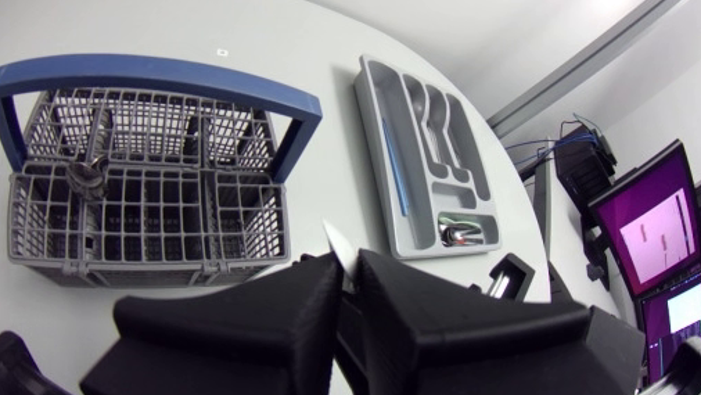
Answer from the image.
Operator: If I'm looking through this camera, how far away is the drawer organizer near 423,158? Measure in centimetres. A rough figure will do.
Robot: 50 cm
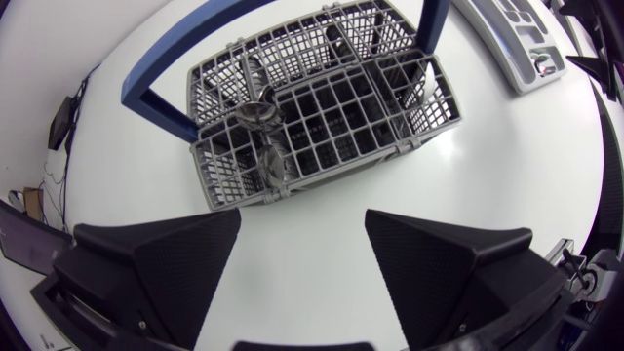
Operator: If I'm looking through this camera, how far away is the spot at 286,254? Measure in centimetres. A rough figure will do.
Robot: 26 cm
